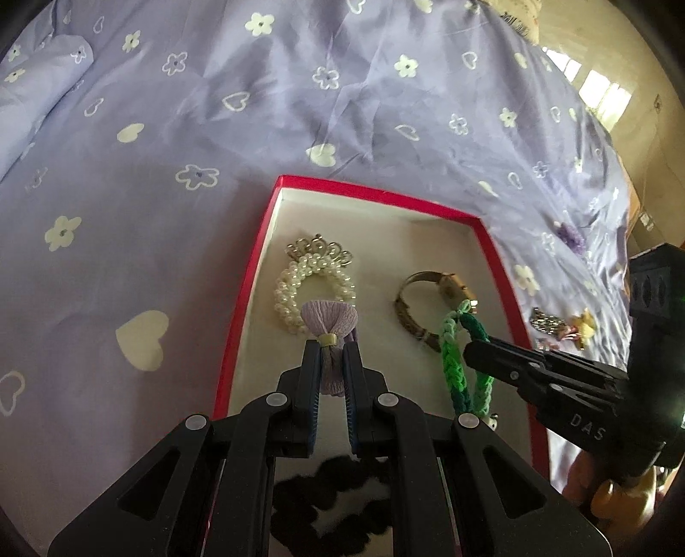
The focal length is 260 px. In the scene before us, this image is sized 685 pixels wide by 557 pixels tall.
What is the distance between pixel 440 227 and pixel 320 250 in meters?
0.132

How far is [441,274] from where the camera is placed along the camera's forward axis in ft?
0.648

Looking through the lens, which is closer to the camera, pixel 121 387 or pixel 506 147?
pixel 121 387

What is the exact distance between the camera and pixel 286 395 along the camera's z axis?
8.0 centimetres

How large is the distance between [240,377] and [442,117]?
0.472m

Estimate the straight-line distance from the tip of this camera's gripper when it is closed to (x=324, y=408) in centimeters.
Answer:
3.8

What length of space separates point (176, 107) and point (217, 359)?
1.063 ft

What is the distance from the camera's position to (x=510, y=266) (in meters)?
0.255

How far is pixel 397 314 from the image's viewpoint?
0.185 meters

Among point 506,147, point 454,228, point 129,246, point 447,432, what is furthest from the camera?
point 506,147

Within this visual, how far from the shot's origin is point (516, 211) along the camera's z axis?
0.321 metres

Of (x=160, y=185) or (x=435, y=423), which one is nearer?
(x=435, y=423)

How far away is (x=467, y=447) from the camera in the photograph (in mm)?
54

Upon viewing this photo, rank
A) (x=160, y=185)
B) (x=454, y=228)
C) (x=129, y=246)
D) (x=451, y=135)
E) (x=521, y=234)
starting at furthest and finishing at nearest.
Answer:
(x=451, y=135) → (x=521, y=234) → (x=454, y=228) → (x=160, y=185) → (x=129, y=246)

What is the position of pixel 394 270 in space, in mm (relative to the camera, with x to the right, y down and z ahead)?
(52, -9, 209)

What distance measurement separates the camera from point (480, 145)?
1.253 ft

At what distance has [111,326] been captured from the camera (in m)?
0.123

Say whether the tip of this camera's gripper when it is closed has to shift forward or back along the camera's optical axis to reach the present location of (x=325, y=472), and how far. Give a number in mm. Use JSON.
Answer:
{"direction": "back", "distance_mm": 25}

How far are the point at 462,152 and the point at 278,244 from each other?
1.141 ft

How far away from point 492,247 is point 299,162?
0.723 ft

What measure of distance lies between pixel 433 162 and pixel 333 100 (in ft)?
0.543

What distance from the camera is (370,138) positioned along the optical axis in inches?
12.08

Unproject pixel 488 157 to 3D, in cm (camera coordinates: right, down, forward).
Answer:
(28.7, -22.6, 37.9)

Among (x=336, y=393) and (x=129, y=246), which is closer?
(x=336, y=393)

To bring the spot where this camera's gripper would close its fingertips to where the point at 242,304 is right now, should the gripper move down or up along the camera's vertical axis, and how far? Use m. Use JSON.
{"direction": "up", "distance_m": 0.022}

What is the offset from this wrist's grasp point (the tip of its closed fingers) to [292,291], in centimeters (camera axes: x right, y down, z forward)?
(-2.4, -2.8, 4.0)

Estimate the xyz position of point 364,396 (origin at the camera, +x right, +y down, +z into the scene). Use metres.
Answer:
(0.011, 0.038, 0.081)
